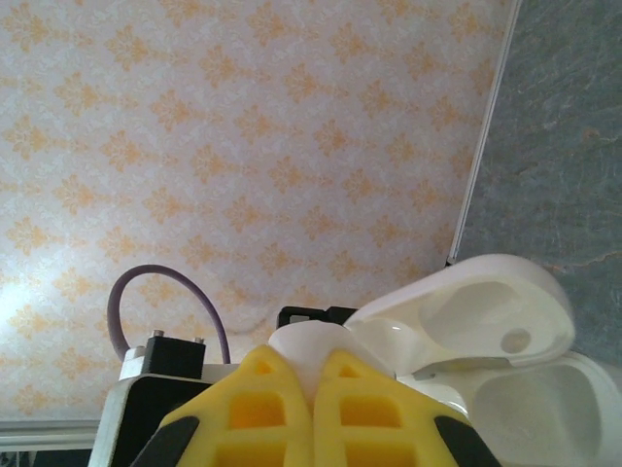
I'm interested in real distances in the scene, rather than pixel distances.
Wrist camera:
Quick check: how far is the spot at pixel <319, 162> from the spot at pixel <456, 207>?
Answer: The distance from the spot at pixel <319, 162> to the spot at pixel <456, 207> is 0.271 m.
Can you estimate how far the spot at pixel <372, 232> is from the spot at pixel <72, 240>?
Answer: The direct distance between the spot at pixel <72, 240> and the spot at pixel <372, 232> works out to 0.482 m.
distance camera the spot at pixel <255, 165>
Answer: By my estimate, the spot at pixel <255, 165> is 0.601 m from the camera.
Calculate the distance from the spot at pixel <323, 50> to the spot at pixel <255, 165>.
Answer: A string stretched from the spot at pixel <323, 50> to the spot at pixel <255, 165> would measure 0.205 m.
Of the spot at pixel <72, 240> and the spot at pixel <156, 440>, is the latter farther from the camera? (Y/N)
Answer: N
